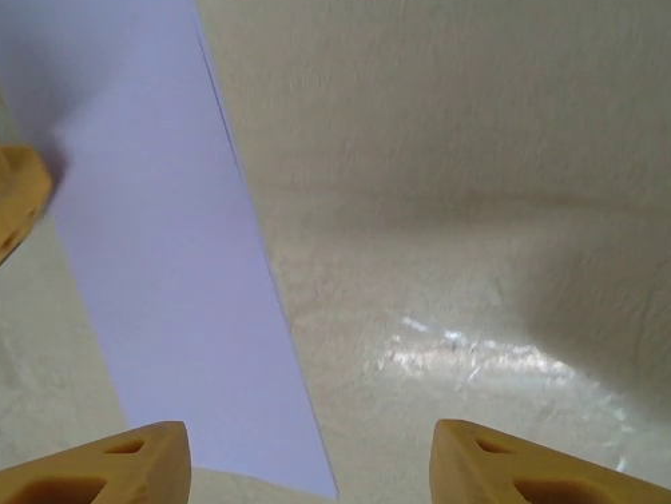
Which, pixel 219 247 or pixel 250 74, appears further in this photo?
pixel 219 247

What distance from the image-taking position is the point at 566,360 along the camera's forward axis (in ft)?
0.343

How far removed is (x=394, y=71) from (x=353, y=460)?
4.05 inches

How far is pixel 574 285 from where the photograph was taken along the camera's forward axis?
0.099 meters

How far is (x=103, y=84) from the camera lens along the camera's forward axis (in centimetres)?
15.4

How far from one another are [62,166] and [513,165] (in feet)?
0.505

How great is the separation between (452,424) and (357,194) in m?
0.053

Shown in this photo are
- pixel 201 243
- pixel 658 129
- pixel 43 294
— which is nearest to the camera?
pixel 658 129

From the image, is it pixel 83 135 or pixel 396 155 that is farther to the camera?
pixel 83 135

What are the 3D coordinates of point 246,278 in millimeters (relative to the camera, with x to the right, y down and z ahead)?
(-25, 8, 147)

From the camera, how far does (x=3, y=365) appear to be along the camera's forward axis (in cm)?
27.5

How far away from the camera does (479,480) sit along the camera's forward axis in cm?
7.1

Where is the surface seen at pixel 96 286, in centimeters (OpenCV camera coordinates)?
(-9.0, 1.3, 19.3)

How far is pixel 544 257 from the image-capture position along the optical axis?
0.100 meters

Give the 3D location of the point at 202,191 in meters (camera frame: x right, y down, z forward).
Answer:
(-0.037, -0.017, 0.146)

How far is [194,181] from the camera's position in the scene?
0.146m

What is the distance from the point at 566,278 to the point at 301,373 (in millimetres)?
76

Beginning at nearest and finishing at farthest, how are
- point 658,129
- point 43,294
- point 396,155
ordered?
point 658,129, point 396,155, point 43,294

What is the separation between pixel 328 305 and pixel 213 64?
6.6cm

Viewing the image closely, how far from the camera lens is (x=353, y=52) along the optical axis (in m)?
0.108

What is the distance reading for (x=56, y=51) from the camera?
0.530 feet

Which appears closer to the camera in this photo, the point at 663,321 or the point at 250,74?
the point at 663,321

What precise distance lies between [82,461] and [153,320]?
0.111m
